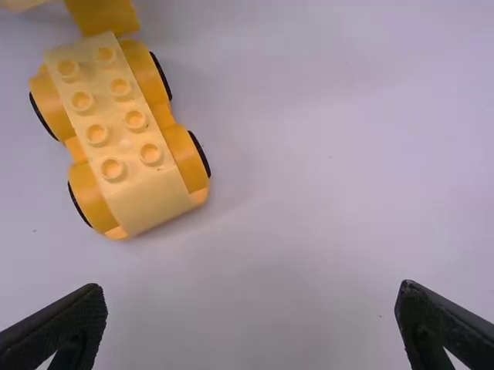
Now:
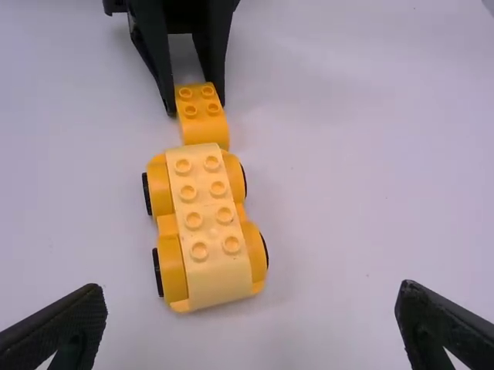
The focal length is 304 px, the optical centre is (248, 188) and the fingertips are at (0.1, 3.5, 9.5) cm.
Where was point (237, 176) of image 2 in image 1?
[148, 69]
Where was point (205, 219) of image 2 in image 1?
[112, 130]
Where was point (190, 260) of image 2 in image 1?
[104, 182]
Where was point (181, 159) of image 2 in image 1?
[64, 59]
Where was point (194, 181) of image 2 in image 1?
[87, 86]
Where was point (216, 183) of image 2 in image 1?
[116, 81]
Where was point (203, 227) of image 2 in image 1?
[111, 140]
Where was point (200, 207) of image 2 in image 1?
[102, 117]
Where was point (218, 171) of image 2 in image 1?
[115, 66]
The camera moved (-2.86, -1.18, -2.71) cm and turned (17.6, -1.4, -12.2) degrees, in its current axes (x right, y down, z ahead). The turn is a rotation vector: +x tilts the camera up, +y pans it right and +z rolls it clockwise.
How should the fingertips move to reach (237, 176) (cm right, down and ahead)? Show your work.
Same point in image 1: (148, 69)
Lens distortion: small
Without the rotation = (148, 69) rotated by (-17.6, 1.4, 12.2) degrees = (179, 152)
Parallax in x = 179 - 237 = -58 px
Pixels from centre = 179 - 248 = -69 px
Depth = (focal length * move right - pixels from centre * move ahead) / parallax = (304 * (-2.86) - (-69) * (-2.71)) / (-58) = (-869.44 - 186.99) / (-58) = -1056.43 / (-58) = 18.2 cm
Right of the camera = (x - centre x) * depth / focal length = (237 - 248) * 18.2 / 304 = -0.7 cm
Down from the camera = (y - centre y) * depth / focal length = (176 - 188) * 18.2 / 304 = -0.7 cm
From the fingertips = (right, down, depth) - fingertips = (-0.7, -0.7, 18.2) - (0.1, 3.5, 9.5) = (-0.8, -4.2, 8.7) cm
Between the fingers? no
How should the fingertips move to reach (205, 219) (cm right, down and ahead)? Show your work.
Same point in image 1: (112, 130)
Lens distortion: small
Without the rotation = (112, 130) rotated by (-17.6, 1.4, 12.2) degrees = (129, 198)
Parallax in x = 129 - 205 = -76 px
Pixels from centre = 129 - 248 = -119 px
Depth = (focal length * move right - pixels from centre * move ahead) / parallax = (304 * (-2.86) - (-119) * (-2.71)) / (-76) = (-869.44 - 322.49) / (-76) = -1191.93 / (-76) = 15.7 cm
Right of the camera = (x - centre x) * depth / focal length = (205 - 248) * 15.7 / 304 = -2.2 cm
Down from the camera = (y - centre y) * depth / focal length = (219 - 188) * 15.7 / 304 = 1.6 cm
From the fingertips = (right, down, depth) - fingertips = (-2.2, 1.6, 15.7) - (0.1, 3.5, 9.5) = (-2.3, -1.9, 6.2) cm
Between the fingers? no
